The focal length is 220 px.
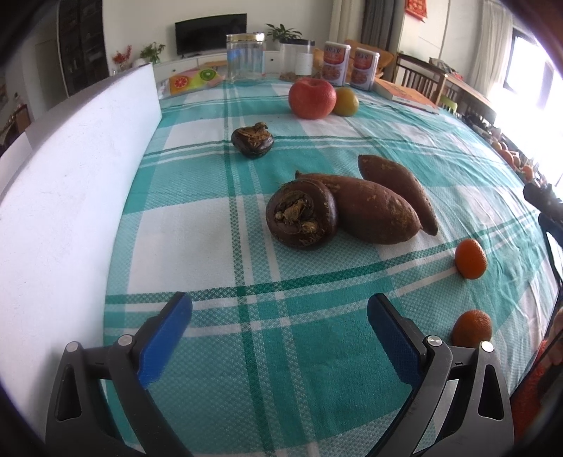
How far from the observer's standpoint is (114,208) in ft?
0.461

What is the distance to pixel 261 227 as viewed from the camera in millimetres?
153

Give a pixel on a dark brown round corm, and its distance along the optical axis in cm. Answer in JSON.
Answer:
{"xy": [302, 218], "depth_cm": 12.7}

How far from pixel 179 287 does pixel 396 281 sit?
14.2 centimetres

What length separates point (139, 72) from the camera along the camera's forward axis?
6.55 inches

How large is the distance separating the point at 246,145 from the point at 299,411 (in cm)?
21.0

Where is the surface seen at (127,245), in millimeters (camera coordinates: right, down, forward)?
(-114, 10, 135)

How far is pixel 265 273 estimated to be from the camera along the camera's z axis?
132 millimetres

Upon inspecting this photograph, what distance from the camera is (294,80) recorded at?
16.77 inches

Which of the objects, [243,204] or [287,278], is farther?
[243,204]

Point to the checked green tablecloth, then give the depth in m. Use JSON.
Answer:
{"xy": [197, 225], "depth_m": 0.151}

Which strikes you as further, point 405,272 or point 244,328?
point 405,272

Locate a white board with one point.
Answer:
[70, 183]

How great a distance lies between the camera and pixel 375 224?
0.129m

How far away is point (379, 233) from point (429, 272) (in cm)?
5.7

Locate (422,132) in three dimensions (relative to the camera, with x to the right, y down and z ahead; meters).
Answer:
(0.271, -0.190, 0.313)

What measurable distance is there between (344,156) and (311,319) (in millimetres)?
175

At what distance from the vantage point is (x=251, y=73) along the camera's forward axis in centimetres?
39.7

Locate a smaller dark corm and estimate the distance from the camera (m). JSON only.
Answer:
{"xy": [252, 140], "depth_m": 0.193}

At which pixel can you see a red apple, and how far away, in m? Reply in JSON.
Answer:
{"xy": [311, 98], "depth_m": 0.245}

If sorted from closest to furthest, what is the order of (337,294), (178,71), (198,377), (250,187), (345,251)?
(198,377)
(337,294)
(345,251)
(250,187)
(178,71)

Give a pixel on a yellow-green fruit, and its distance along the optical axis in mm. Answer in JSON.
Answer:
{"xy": [346, 101], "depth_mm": 281}

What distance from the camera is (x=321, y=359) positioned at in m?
0.101
